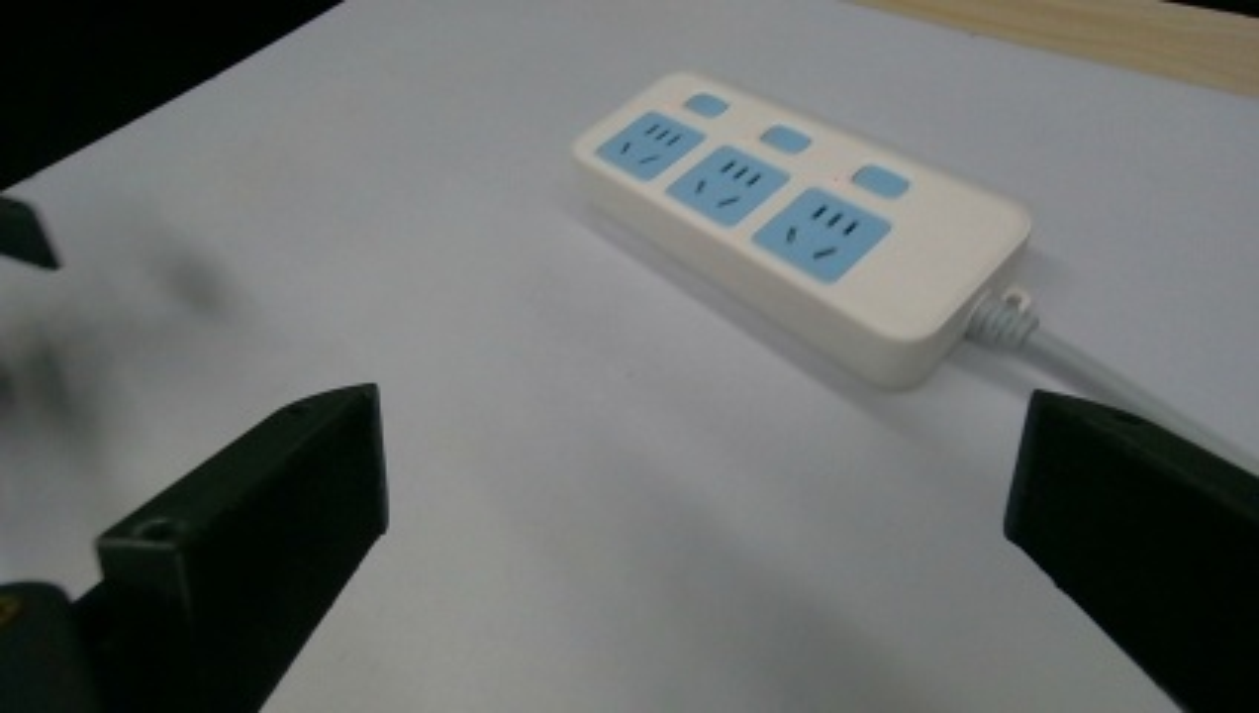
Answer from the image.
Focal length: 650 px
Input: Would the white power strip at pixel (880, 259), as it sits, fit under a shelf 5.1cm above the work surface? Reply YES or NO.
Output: YES
